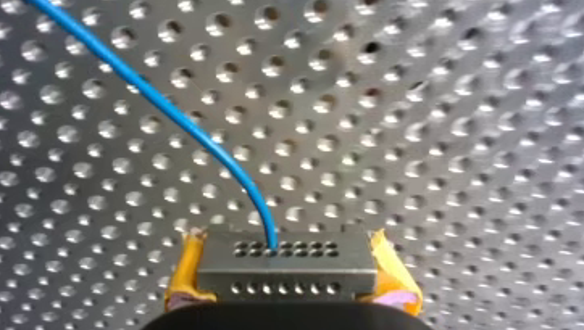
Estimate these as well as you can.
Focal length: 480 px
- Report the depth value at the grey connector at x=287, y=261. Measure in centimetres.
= 11.3
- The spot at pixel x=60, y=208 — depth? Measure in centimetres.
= 25.2
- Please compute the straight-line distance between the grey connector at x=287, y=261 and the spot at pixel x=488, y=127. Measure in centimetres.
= 14.7
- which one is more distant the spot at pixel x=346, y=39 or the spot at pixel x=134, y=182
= spot at pixel x=134, y=182
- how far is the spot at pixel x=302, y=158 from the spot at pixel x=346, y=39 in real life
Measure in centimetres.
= 6.0
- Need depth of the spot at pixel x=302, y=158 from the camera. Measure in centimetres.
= 23.3
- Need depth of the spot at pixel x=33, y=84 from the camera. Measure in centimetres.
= 21.3
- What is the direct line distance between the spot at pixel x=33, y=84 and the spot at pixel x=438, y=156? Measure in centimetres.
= 18.6
